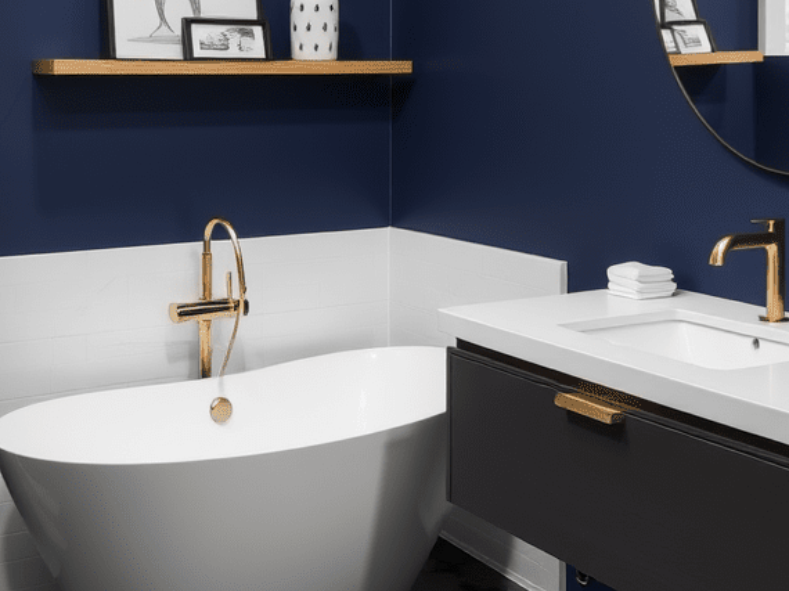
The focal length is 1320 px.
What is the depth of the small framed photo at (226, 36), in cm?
368.4
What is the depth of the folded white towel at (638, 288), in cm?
295.1
